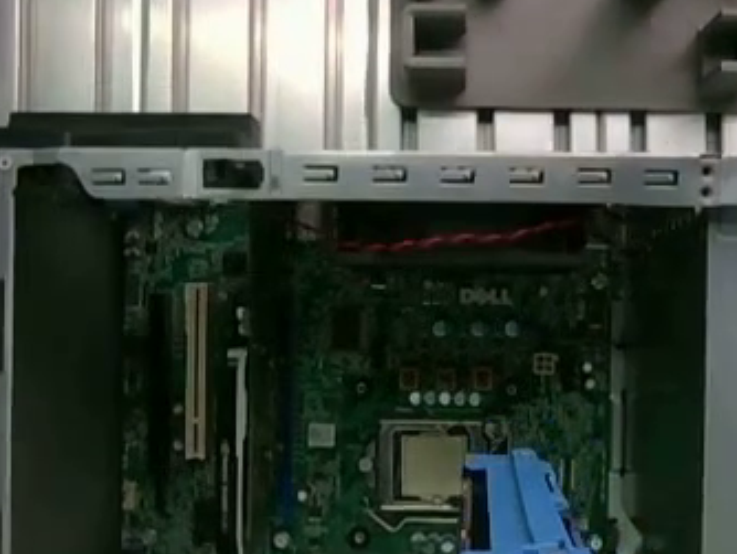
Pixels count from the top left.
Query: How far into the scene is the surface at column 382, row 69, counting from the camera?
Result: 45.8 cm
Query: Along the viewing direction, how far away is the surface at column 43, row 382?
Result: 33.3 cm
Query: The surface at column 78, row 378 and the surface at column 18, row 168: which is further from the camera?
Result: The surface at column 78, row 378
